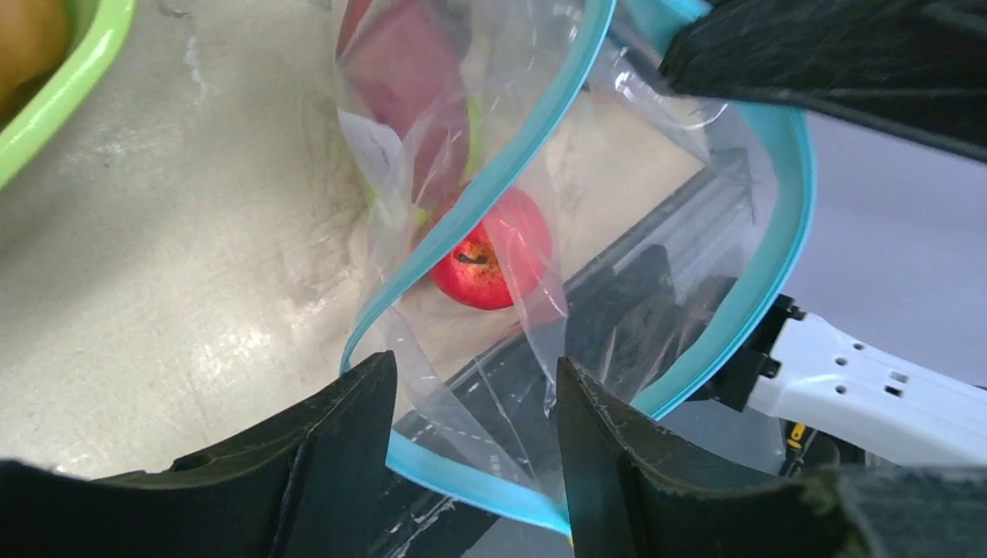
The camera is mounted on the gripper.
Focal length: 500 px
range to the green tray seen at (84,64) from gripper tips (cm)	15.0
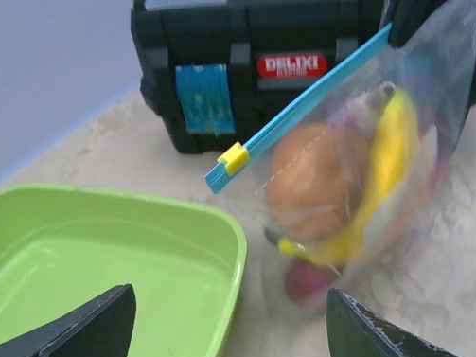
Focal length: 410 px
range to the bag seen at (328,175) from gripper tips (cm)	12.9
